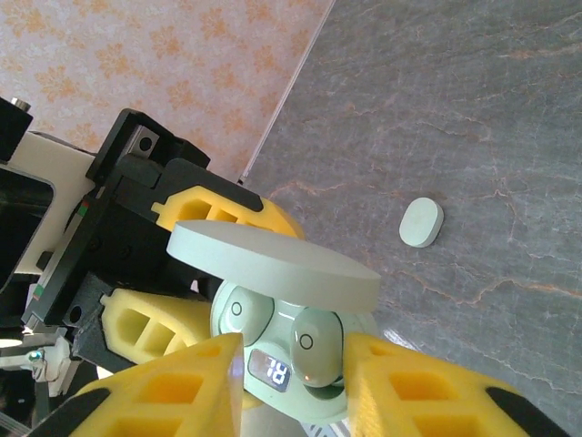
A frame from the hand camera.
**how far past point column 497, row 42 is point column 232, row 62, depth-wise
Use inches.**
About 10.9 inches

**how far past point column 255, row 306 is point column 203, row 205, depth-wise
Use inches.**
About 1.0 inches

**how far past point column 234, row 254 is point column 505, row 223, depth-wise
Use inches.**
About 11.7 inches

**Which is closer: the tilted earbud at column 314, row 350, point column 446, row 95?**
The tilted earbud at column 314, row 350

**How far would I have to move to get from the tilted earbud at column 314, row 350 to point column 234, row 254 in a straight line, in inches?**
About 1.4 inches

